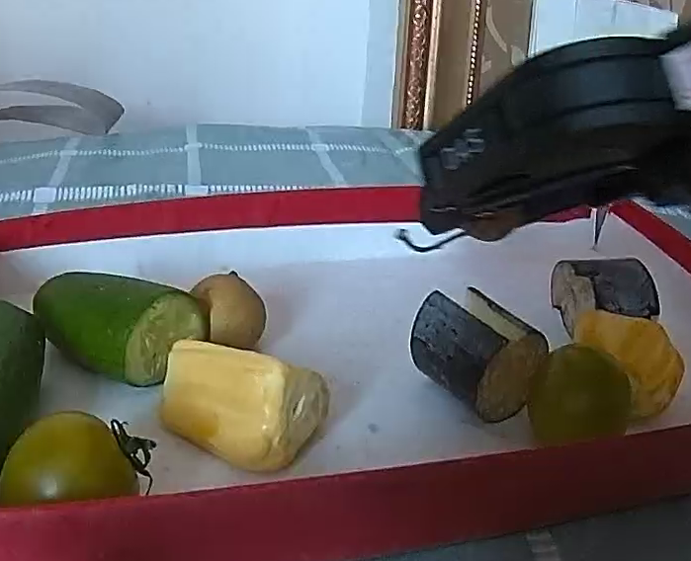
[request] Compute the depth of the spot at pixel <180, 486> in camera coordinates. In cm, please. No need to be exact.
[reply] 20 centimetres
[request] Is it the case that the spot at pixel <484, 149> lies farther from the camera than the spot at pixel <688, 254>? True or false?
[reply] False
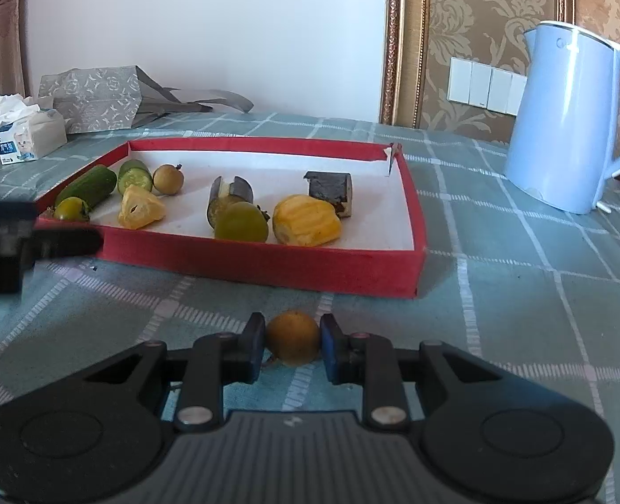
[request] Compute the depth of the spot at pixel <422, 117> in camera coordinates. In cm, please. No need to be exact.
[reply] 60 centimetres
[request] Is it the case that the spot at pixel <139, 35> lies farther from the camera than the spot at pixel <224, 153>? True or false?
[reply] True
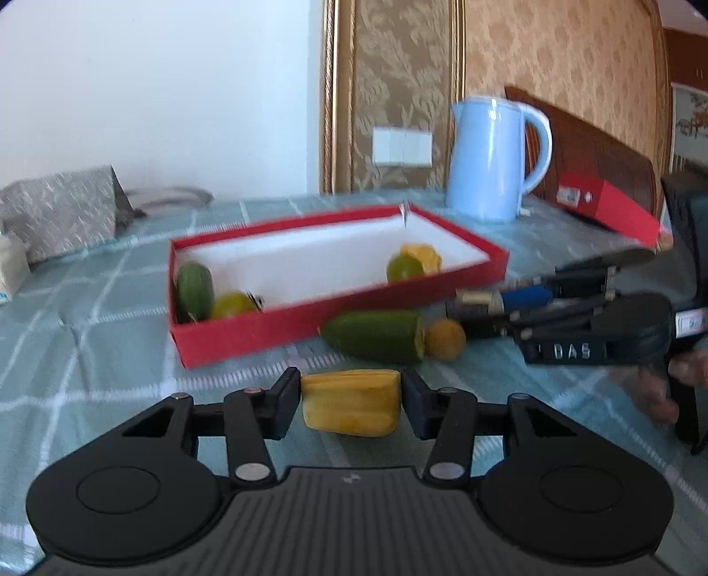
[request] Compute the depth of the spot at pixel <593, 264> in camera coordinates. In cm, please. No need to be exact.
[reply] 19 centimetres
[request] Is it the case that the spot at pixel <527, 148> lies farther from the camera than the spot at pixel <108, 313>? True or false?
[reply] True
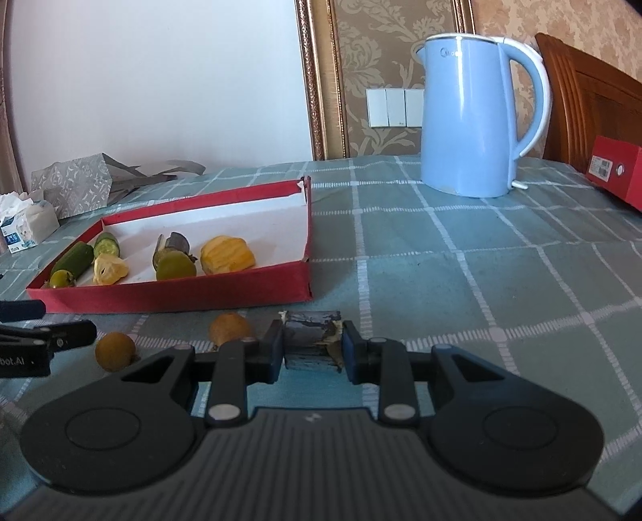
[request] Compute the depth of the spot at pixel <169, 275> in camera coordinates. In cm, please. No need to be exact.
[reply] 23 centimetres
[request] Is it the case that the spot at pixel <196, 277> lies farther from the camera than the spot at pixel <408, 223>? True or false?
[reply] False
